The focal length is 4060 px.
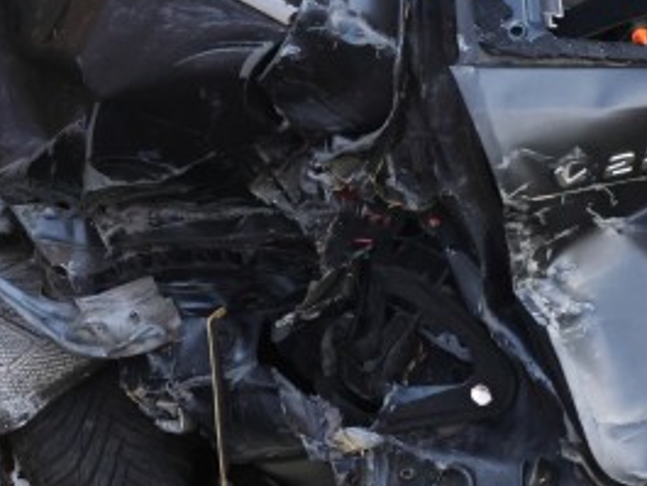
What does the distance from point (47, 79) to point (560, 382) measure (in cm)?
121

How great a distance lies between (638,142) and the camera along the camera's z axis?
198 inches

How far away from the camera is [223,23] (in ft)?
18.3

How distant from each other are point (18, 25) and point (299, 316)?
0.73m

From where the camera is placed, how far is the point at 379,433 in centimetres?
543

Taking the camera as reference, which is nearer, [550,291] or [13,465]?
[550,291]

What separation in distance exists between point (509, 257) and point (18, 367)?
133 centimetres

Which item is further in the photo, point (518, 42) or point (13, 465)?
point (13, 465)

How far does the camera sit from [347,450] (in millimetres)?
5486

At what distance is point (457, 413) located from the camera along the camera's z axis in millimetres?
5339

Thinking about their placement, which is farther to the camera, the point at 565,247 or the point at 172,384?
the point at 172,384

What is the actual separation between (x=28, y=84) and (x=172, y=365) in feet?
1.58

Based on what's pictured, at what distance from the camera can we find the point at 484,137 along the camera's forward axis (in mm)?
4954

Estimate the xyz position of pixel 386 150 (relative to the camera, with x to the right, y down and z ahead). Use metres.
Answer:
(0.08, -0.12, 5.26)

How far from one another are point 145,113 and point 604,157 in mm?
863

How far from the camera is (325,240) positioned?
5492mm

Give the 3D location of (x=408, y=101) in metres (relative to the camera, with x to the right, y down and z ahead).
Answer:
(0.11, -0.18, 5.23)

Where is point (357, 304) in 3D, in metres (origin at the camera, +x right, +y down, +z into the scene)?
(0.05, 0.08, 5.62)

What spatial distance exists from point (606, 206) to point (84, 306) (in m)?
1.10

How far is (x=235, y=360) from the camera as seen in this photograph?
5.96 metres

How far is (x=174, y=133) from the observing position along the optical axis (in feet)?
18.5
